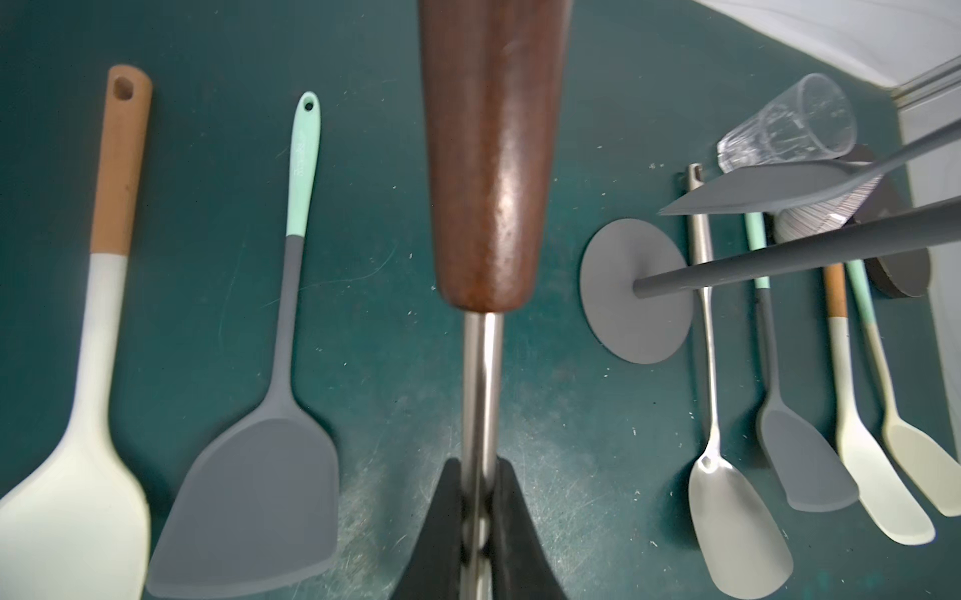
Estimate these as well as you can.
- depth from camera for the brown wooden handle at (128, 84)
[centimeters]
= 23.0
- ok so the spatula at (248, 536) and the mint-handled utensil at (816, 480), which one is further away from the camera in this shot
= mint-handled utensil
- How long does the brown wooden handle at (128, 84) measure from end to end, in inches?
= 4.8
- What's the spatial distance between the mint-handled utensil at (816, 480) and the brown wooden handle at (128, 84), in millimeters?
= 655
